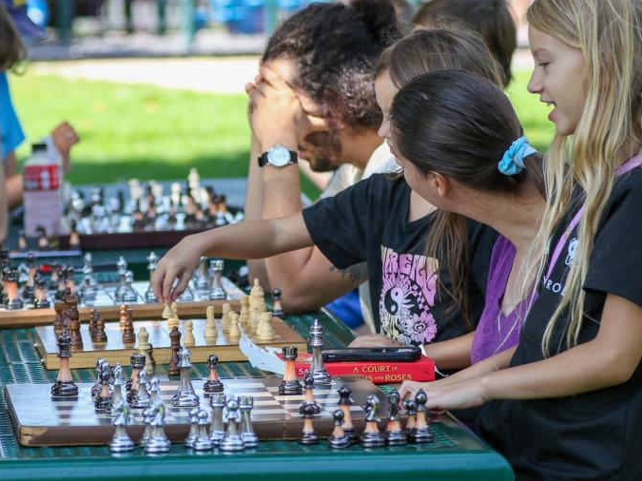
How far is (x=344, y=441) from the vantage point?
240 cm

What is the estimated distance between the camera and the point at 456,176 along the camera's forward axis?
292cm

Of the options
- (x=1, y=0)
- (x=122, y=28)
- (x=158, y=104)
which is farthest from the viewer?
(x=122, y=28)

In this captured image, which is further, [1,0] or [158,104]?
[158,104]

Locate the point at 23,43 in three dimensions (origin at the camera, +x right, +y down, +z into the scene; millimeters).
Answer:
(-1126, -748, 5574)

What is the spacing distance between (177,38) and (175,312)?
21546 millimetres

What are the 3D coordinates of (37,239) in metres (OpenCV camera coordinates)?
(-0.91, -0.01, 4.71)

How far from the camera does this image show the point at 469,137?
2.91 metres

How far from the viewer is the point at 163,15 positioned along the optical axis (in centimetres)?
2316

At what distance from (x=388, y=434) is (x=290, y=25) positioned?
6.67 ft

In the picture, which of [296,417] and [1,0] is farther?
[1,0]

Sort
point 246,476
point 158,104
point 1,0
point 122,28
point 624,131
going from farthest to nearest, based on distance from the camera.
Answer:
1. point 122,28
2. point 158,104
3. point 1,0
4. point 624,131
5. point 246,476

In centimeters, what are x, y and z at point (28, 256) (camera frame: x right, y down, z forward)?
(-89, 5, 448)

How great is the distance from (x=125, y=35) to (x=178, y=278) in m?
22.0

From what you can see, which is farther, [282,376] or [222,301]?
[222,301]

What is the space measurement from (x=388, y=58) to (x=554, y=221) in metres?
0.84

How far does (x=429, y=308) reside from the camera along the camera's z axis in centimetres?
336

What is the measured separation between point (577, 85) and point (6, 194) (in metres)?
2.74

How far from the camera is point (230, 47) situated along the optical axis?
22.9 m

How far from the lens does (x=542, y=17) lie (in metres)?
2.91

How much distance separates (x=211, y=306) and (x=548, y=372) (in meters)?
1.04

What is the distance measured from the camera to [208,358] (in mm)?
3033

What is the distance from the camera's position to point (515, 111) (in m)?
3.10
